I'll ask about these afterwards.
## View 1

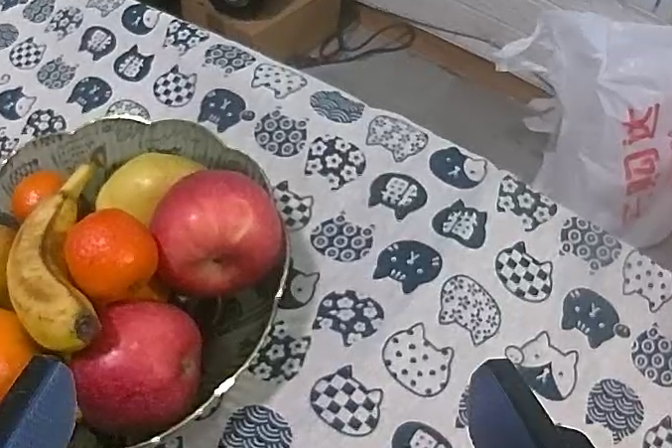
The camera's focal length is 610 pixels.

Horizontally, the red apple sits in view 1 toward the left.
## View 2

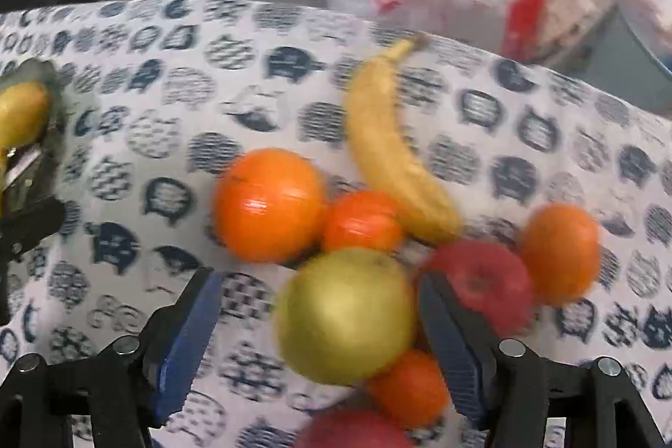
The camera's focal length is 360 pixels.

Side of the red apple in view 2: right.
